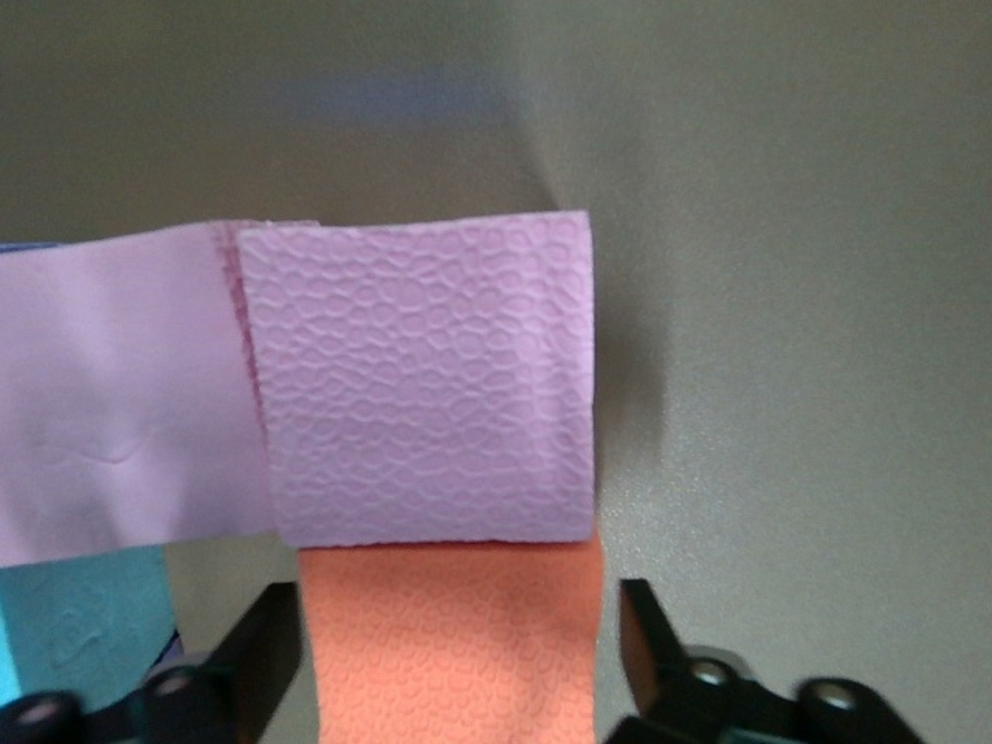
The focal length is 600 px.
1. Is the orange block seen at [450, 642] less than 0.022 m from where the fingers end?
no
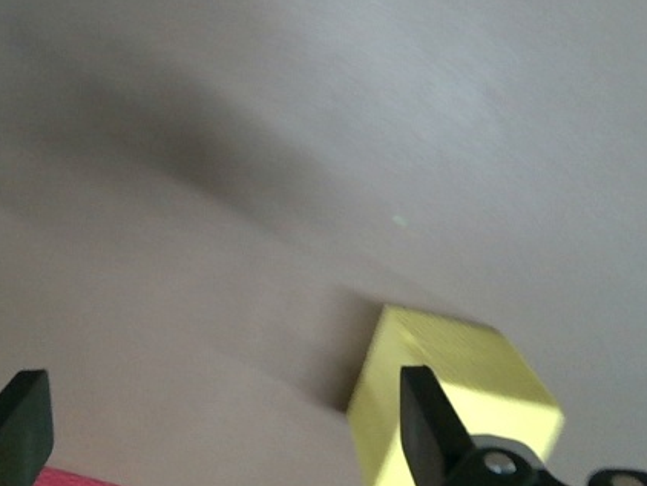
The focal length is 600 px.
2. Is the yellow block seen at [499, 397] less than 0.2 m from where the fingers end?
yes
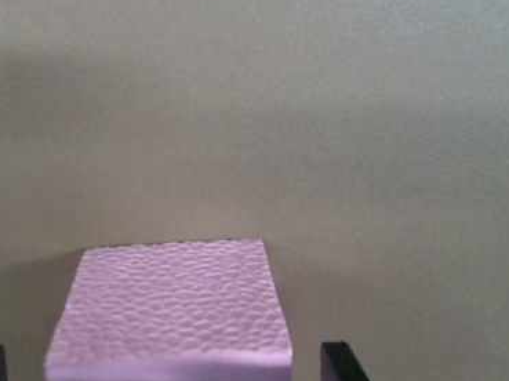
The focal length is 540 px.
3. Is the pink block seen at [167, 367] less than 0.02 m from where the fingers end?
no
